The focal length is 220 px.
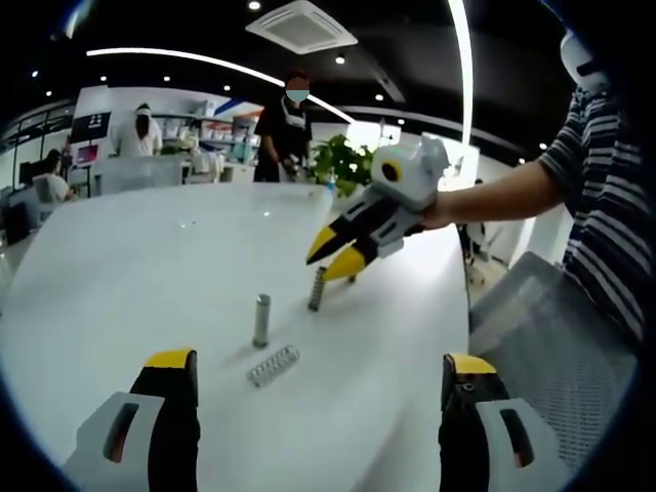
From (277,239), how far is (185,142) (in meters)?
3.689

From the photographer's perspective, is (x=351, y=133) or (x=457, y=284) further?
(x=351, y=133)

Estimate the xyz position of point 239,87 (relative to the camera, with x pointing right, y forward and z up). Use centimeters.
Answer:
(-208.2, 381.6, 403.1)

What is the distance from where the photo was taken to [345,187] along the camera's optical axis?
0.855 meters

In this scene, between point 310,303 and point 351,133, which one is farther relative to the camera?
point 351,133

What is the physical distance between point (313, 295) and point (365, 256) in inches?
3.15

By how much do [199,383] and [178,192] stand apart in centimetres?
86.8

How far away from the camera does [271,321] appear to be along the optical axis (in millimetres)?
234

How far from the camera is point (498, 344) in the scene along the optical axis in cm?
22.8

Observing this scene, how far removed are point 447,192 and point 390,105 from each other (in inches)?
208.02

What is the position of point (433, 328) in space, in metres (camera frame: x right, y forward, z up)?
(0.156, 0.275, -0.108)

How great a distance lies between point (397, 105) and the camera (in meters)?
3.975

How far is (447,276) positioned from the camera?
473mm

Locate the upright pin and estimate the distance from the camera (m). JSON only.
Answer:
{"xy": [263, 321], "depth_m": 0.182}

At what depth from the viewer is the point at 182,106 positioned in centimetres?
328.5

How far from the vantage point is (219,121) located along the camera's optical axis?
396.8 cm

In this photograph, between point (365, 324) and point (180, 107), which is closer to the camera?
point (365, 324)

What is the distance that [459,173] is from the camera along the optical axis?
3974mm
